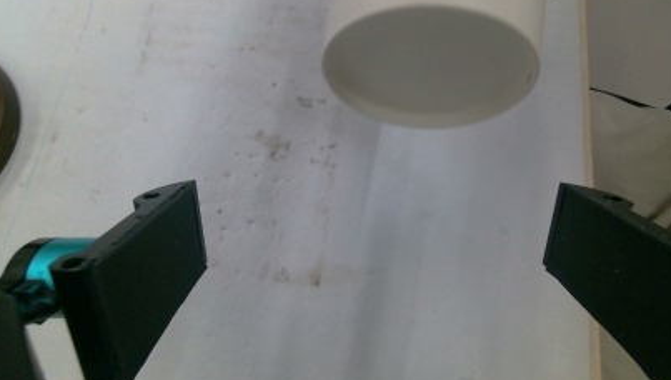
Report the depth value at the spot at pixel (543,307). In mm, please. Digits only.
181
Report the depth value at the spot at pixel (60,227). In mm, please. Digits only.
185
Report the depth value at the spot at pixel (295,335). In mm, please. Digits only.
176
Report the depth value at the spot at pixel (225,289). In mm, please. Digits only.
180
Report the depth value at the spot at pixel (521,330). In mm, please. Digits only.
178
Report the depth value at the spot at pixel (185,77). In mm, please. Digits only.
209
